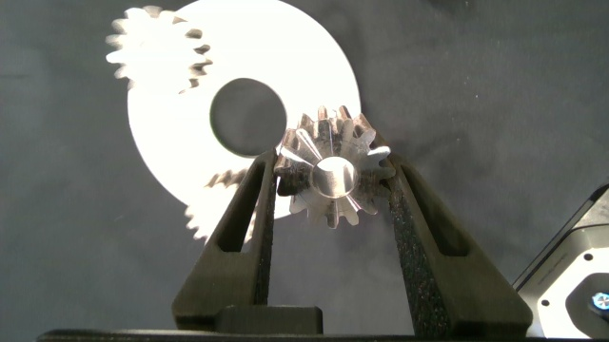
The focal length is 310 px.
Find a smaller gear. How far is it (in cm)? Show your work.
Position in the image: (330, 172)
Edges: (317, 220), (351, 118)
Size in pixels = √((351 - 317)² + (220 - 118)²) = 108 px
Real size ≈ 3.9 cm
Distance from the camera = focal length × real size / size in pixels = 310 × 3.9 / 108 = 11.2 cm
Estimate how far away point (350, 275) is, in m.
0.241
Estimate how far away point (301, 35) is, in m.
0.173
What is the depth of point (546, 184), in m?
0.223
